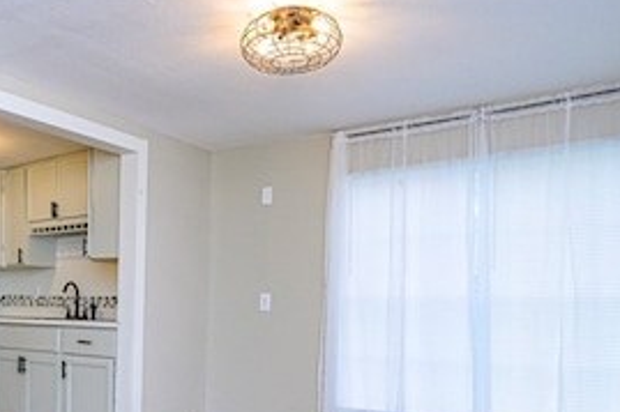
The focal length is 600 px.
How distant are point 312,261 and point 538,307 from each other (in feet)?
4.68

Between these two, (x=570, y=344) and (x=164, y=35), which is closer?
(x=164, y=35)

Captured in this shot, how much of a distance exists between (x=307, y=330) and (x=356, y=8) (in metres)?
2.28

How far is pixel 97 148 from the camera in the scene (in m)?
3.99

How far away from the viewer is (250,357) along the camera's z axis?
14.2 feet

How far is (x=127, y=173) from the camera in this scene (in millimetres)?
3961

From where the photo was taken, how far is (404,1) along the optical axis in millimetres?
2580

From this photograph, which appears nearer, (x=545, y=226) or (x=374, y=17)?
(x=374, y=17)

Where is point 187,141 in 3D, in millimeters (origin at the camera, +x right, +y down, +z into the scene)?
(-922, -452, 4409)

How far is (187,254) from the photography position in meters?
4.34

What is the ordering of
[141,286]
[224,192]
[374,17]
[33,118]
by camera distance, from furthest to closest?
[224,192], [141,286], [33,118], [374,17]

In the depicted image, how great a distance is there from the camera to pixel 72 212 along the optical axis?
445cm

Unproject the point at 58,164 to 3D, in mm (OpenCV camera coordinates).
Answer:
(-2027, -333, 4619)

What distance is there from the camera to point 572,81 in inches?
141

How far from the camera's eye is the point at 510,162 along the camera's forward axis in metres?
3.79

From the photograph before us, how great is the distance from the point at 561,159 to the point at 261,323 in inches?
83.1

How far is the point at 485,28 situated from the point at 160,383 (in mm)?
2823

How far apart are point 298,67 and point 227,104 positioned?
1.15 m

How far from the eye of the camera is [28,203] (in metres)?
4.74

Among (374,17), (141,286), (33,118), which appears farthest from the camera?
(141,286)

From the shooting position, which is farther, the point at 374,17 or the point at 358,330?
the point at 358,330

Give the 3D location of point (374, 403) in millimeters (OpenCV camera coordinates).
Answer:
(403, 1311, 3889)

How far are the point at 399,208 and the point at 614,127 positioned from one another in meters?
1.15
